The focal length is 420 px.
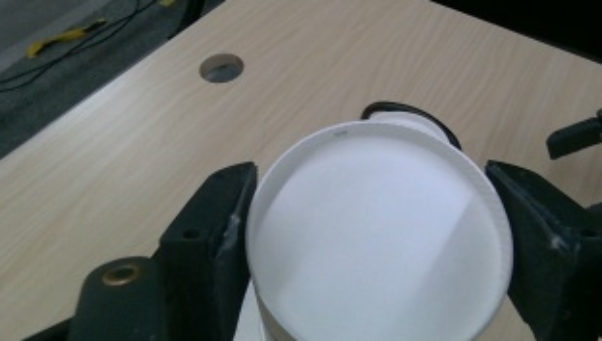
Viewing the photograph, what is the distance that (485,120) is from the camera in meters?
0.415

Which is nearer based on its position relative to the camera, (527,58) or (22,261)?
(22,261)

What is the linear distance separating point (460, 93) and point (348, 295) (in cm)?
41.1

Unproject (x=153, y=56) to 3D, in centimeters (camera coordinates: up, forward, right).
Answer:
(13.1, 49.1, -16.9)

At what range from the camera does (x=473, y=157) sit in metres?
0.389

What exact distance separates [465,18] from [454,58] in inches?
3.27

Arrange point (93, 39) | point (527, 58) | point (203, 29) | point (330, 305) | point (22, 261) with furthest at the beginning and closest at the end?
point (93, 39) → point (203, 29) → point (527, 58) → point (22, 261) → point (330, 305)

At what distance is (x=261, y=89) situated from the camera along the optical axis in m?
0.453

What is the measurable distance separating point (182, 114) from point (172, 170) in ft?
0.231

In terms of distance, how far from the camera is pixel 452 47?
1.576 ft

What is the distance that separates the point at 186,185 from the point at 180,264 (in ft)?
1.072

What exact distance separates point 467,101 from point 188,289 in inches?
16.52

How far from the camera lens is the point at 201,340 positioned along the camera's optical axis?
0.073 m

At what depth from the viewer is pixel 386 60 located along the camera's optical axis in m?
0.470

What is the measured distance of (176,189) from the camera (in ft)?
1.261

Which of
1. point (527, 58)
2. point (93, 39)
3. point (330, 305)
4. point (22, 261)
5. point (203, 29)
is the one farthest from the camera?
point (93, 39)

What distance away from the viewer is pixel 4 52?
1.523 m

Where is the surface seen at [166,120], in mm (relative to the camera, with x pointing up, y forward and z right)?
(51, 434, -135)

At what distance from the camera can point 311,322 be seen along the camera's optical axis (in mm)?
73

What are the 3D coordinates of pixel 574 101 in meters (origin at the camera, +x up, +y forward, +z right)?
(0.074, 0.424, 0.291)

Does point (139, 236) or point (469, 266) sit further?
point (139, 236)
